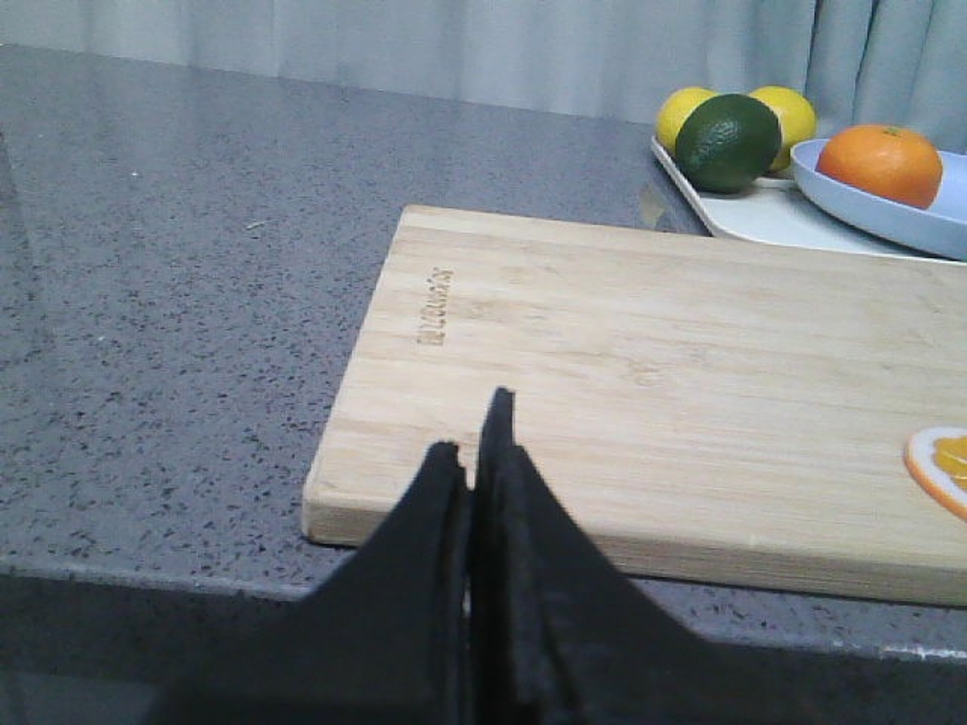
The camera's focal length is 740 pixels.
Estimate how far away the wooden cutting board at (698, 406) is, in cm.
25.3
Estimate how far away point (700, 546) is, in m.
0.20
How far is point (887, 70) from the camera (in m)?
0.72
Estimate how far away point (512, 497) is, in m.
0.10
